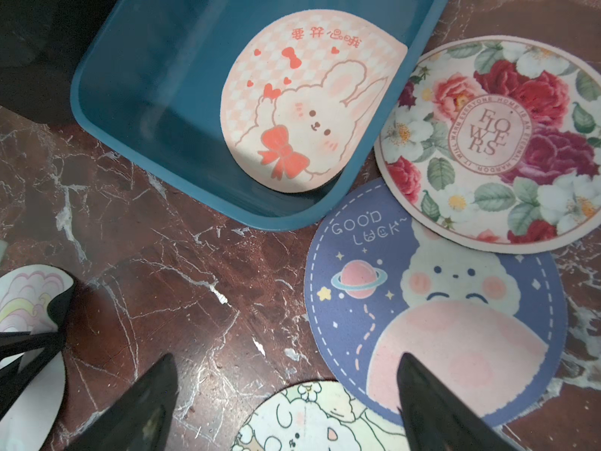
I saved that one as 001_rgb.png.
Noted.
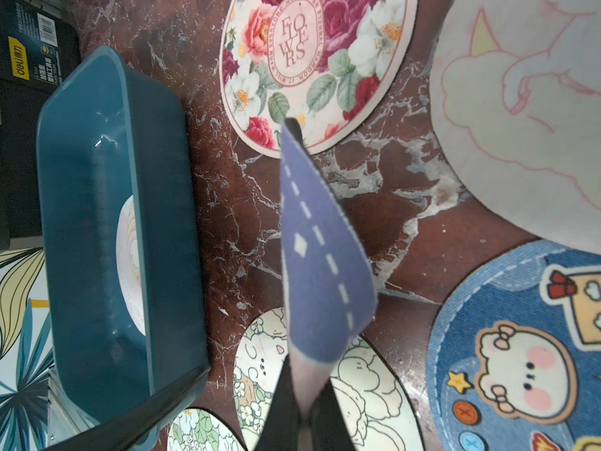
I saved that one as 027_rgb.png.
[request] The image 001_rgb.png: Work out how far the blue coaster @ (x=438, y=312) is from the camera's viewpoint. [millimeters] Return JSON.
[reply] {"estimate_mm": 195}
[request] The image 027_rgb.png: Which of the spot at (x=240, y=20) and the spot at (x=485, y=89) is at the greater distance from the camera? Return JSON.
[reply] {"estimate": "spot at (x=240, y=20)"}
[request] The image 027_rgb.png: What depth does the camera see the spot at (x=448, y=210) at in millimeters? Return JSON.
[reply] {"estimate_mm": 157}
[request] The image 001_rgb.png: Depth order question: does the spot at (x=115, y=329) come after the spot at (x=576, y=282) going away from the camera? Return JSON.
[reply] {"estimate": true}
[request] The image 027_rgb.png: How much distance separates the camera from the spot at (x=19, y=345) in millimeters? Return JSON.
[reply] {"estimate_mm": 533}
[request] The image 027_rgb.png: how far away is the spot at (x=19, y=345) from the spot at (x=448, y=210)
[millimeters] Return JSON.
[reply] {"estimate_mm": 813}
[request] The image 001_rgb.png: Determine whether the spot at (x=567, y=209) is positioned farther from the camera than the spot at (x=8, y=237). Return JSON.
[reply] {"estimate": false}
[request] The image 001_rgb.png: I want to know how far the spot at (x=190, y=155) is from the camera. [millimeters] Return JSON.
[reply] {"estimate_mm": 247}
